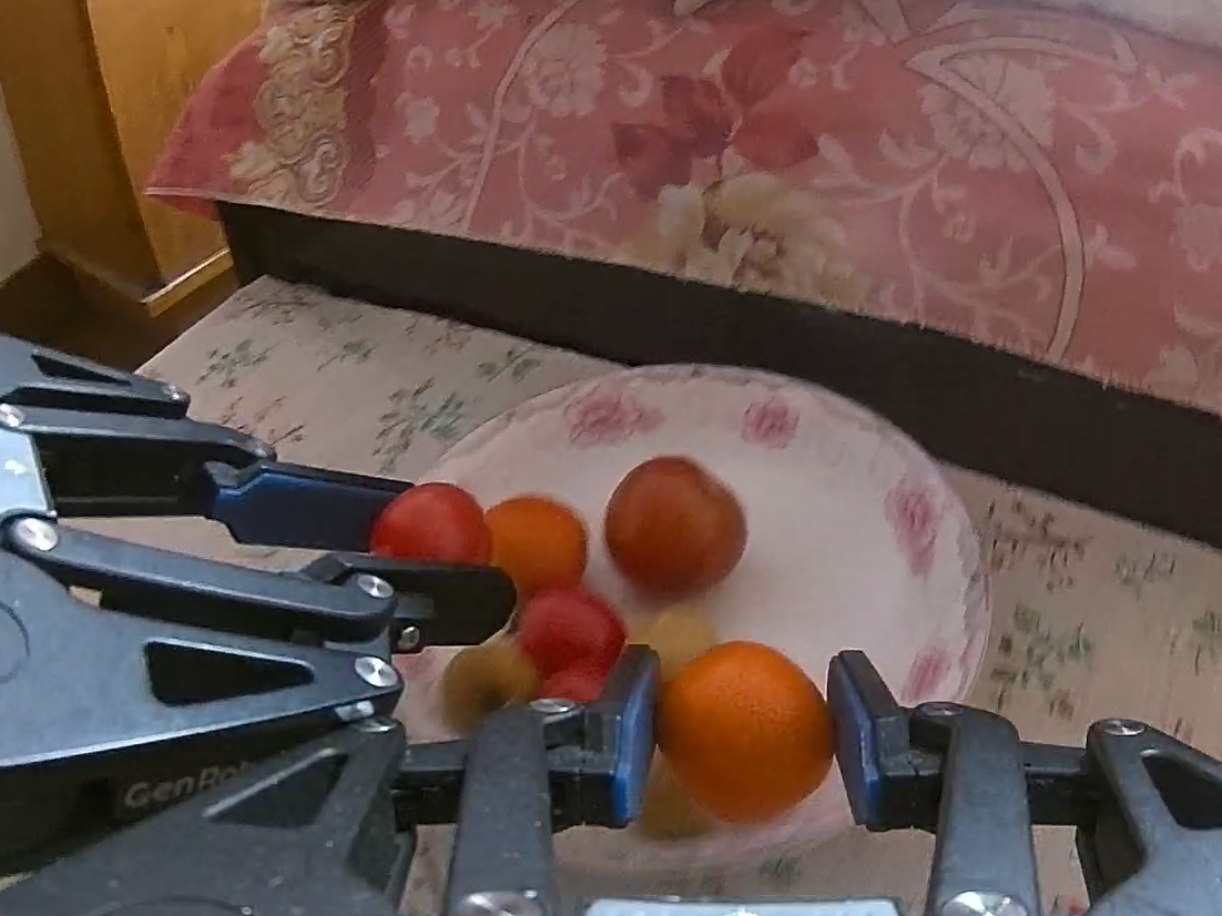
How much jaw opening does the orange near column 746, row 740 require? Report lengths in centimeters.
3
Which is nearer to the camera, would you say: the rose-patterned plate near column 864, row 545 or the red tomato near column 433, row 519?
red tomato
